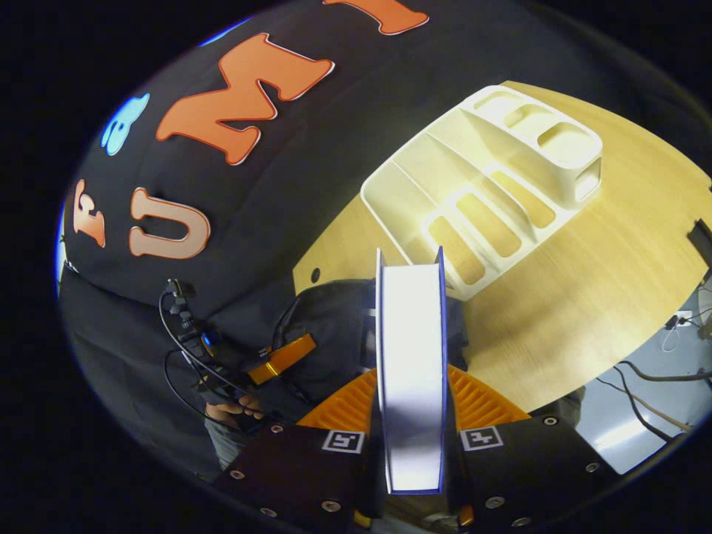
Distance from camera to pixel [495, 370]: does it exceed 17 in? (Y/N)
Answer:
N
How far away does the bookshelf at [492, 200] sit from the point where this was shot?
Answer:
around 15.1 in
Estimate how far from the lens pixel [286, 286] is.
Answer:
around 36.5 in
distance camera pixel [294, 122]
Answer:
around 18.1 in
